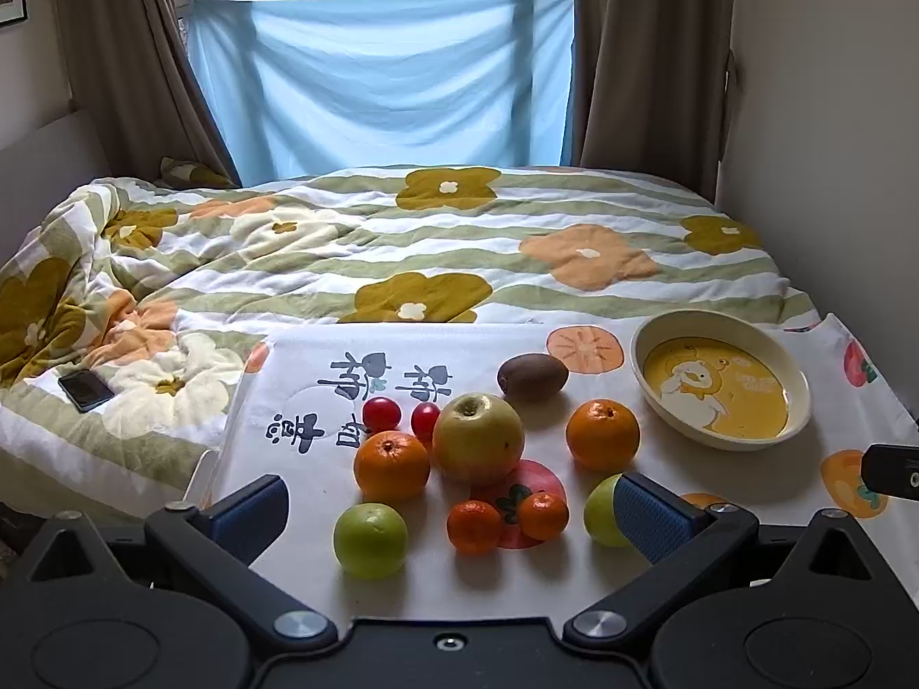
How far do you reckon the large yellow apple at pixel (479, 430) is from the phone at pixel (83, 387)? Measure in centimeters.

It comes to 80.9 centimeters.

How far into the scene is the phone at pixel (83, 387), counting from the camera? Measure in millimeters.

767 millimeters or so.

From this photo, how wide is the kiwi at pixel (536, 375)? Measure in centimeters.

Close to 4.5 centimeters.

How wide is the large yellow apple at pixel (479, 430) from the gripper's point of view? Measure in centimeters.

7.0 centimeters or so.

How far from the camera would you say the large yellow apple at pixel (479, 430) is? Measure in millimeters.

It's about 374 millimeters away.

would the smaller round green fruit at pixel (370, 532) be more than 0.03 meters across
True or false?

True

